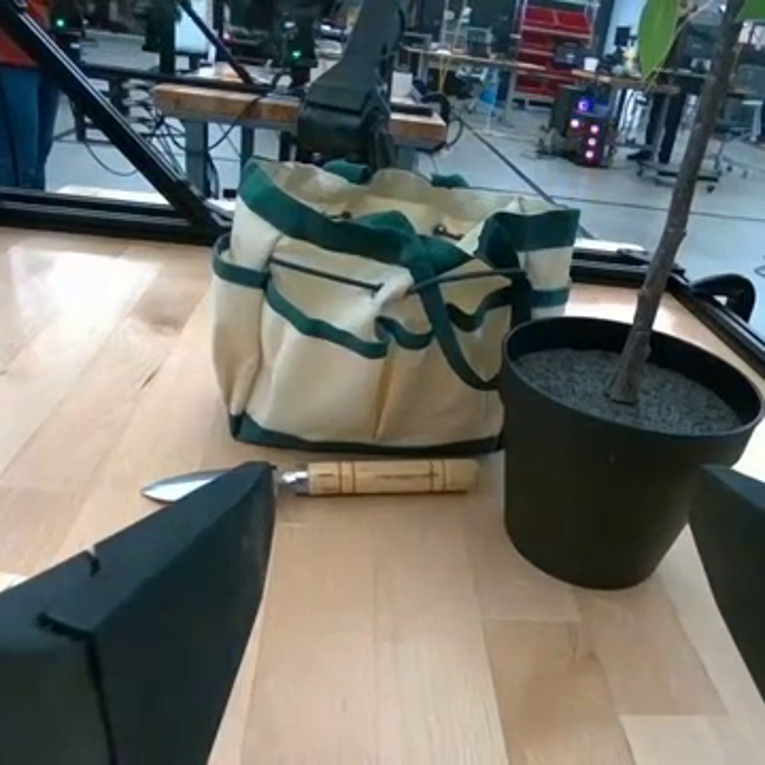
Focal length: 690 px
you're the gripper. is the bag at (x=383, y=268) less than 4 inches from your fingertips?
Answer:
no
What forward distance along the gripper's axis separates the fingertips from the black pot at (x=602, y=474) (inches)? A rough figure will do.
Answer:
around 6 inches
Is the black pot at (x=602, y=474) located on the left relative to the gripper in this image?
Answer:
no
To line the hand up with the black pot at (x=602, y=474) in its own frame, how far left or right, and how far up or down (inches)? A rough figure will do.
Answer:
right: 2 inches and down: 3 inches
